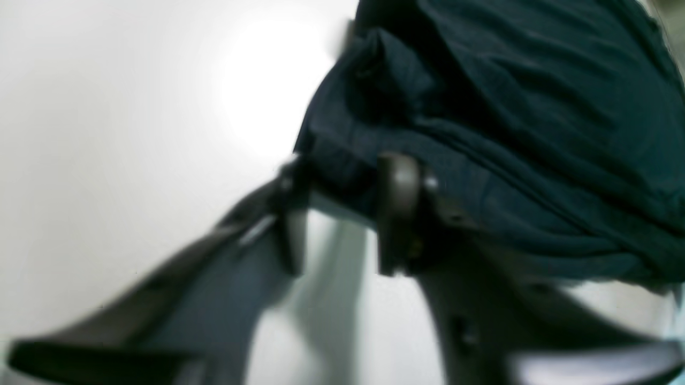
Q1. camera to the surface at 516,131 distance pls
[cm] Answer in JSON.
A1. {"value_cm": 17.9}

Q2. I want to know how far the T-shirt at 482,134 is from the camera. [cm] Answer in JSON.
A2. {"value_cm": 17.6}

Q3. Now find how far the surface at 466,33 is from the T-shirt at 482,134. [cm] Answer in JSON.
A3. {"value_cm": 7.1}

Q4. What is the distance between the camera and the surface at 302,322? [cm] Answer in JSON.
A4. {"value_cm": 11.2}

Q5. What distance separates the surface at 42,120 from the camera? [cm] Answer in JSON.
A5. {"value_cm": 8.7}

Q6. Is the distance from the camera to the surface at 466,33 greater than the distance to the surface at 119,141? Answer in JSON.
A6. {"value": true}

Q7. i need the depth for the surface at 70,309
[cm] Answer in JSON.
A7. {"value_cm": 8.2}

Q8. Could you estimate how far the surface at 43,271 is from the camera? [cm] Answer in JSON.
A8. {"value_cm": 8.1}

